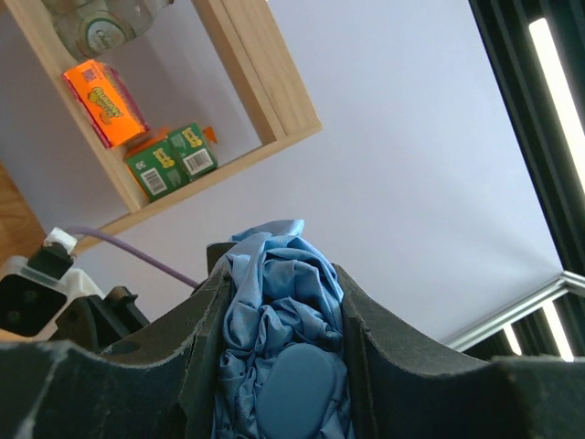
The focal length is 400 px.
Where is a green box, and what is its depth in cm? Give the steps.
Pixel: (195, 155)
Edge pixels: (176, 158), (207, 143)
Apparent size = sqrt((207 - 176)^2 + (158 - 143)^2) = 34 px
Physical size: about 4.8 cm
Depth = focal length * physical size / apparent size = 400 * 4.8 / 34 = 56.5 cm
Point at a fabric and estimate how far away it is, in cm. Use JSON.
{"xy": [283, 313], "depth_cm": 10.7}
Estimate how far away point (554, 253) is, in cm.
90.7
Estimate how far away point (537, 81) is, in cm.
209.6
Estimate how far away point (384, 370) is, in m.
0.064
